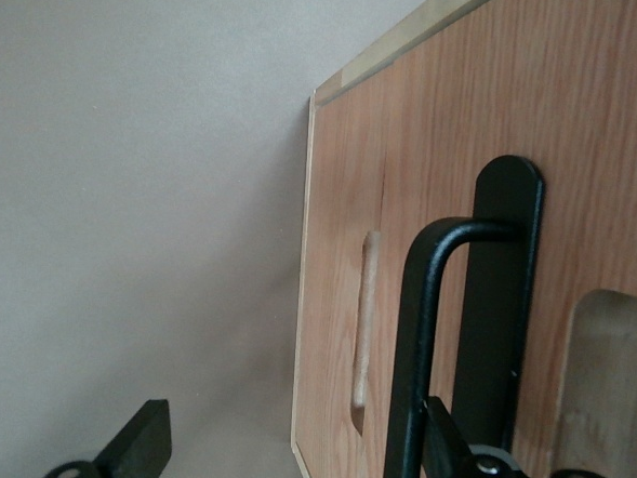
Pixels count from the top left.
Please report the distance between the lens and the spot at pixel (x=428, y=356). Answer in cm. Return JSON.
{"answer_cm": 13.2}
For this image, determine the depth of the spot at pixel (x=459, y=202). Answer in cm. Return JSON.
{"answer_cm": 16.5}
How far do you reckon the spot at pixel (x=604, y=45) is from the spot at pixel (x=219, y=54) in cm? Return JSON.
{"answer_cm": 28.1}
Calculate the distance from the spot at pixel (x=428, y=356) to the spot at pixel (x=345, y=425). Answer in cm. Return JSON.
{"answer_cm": 15.4}
